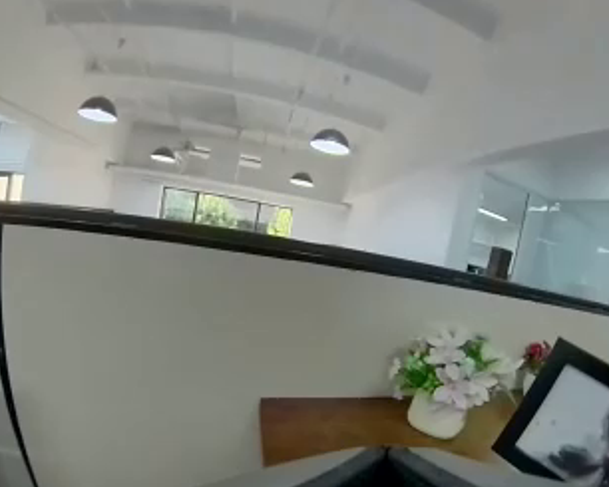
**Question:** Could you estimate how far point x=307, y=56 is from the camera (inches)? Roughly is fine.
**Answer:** It's about 144 in away.

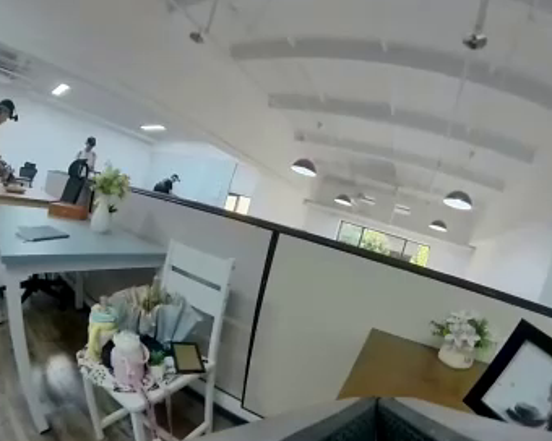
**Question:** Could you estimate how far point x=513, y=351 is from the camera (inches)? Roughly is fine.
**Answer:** It's about 5 in away.

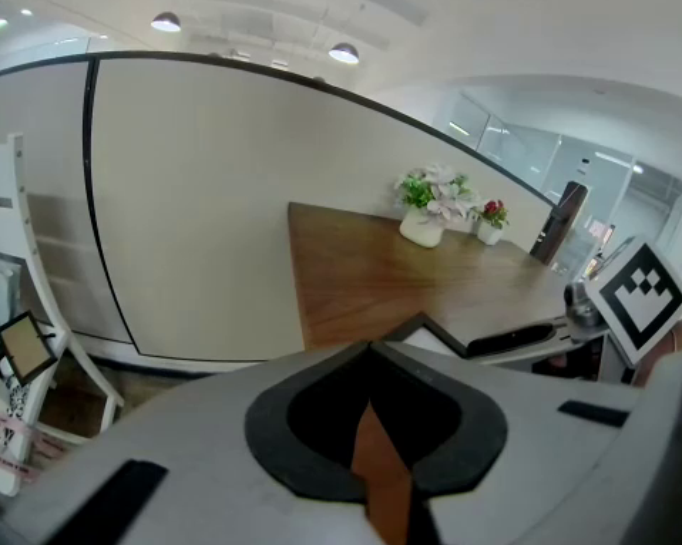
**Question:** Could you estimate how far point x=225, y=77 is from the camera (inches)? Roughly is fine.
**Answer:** It's about 11 in away.

